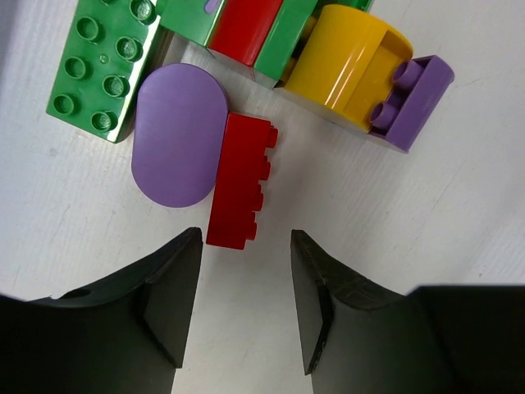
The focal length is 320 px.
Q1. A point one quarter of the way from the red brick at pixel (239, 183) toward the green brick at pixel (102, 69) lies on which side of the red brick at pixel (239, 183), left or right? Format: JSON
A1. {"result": "left"}

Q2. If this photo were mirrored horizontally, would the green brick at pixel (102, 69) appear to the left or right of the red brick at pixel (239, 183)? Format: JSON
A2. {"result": "right"}

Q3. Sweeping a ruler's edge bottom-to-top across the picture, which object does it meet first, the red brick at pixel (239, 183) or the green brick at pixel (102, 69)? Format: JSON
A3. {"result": "the red brick"}

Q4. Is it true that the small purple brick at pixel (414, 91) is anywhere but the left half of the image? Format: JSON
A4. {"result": "yes"}

